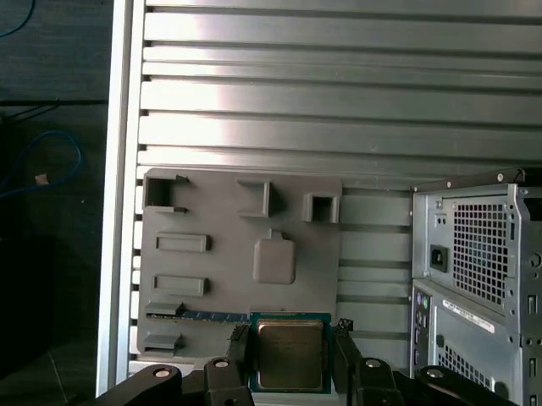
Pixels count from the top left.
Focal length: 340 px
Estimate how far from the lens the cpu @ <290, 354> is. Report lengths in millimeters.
The camera is 148 mm from the cpu @ <290, 354>.
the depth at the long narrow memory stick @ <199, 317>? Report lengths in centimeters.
The camera is 35.5 cm from the long narrow memory stick @ <199, 317>.
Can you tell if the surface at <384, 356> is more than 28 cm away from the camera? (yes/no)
Yes
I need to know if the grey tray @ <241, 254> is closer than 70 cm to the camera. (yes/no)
Yes
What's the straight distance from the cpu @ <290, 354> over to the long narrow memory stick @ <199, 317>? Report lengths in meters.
Best guess: 0.229 m.
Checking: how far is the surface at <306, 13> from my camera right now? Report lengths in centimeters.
37.8 cm or so.
